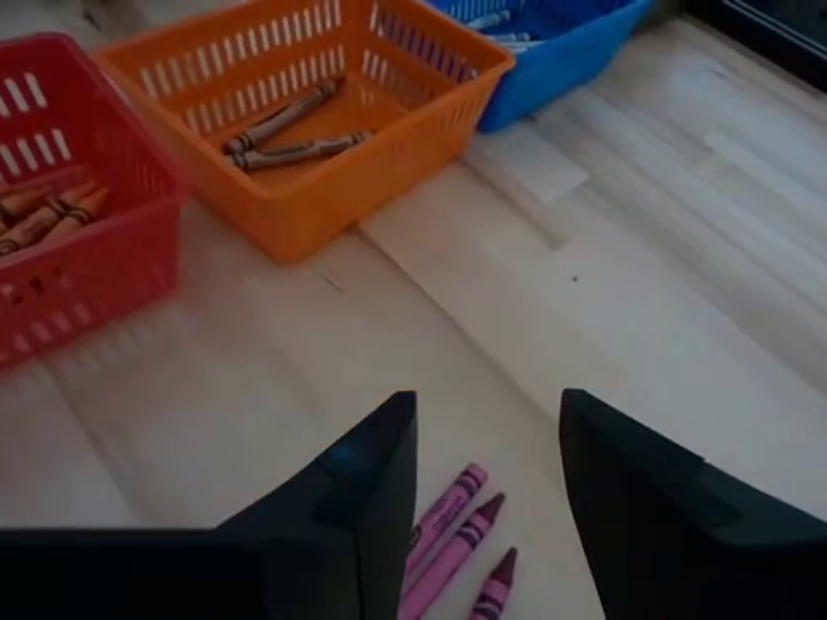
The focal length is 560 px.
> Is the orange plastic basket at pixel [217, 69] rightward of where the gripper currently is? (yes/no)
no
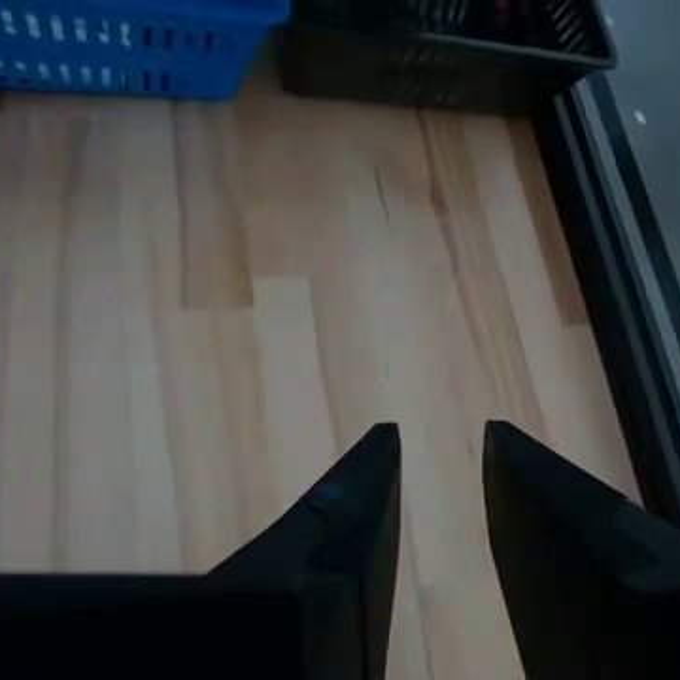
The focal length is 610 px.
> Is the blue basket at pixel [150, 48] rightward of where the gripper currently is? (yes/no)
no
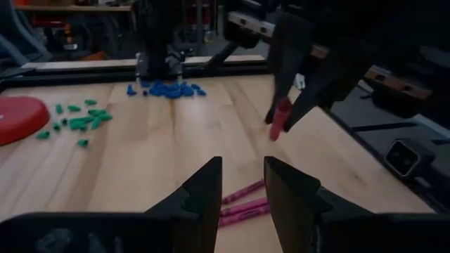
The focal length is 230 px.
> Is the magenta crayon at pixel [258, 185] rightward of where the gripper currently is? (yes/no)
yes
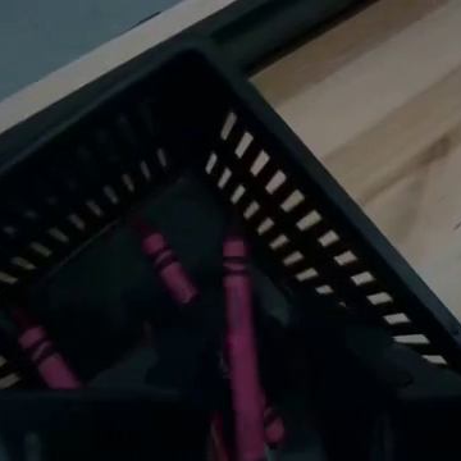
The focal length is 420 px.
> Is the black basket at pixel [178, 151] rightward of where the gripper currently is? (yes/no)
no
